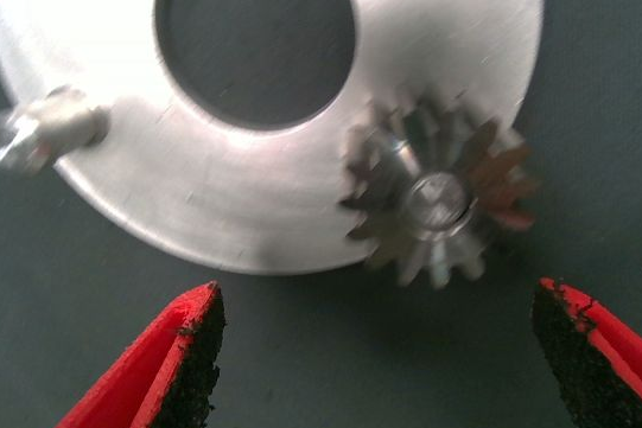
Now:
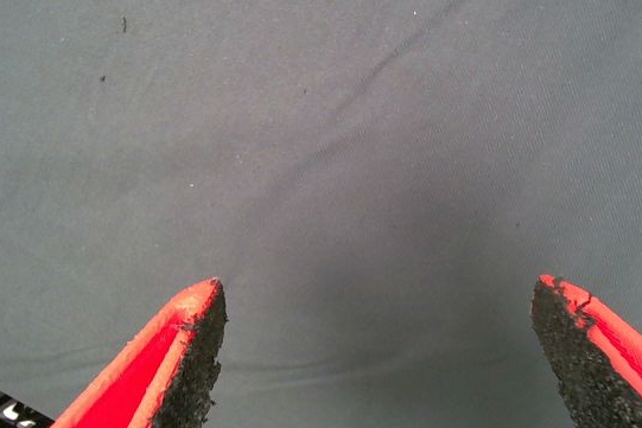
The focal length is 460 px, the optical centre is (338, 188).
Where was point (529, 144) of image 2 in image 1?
out of view
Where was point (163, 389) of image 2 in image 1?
on the gripper
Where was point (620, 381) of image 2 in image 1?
on the gripper
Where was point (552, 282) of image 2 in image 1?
on the gripper
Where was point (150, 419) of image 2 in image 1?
on the gripper
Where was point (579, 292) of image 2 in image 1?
on the gripper
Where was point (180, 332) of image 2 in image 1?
on the gripper
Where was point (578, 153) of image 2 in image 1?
out of view
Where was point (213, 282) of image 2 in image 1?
on the gripper
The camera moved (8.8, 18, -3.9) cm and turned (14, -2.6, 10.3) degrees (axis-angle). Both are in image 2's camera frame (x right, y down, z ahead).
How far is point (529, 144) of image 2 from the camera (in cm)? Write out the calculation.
Same point in image 1: out of view, so can't triangulate
Depth: about 18.5 cm
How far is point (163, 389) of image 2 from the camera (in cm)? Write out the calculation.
Same point in image 1: it moves with the camera, so can't triangulate
Depth: about 6.7 cm
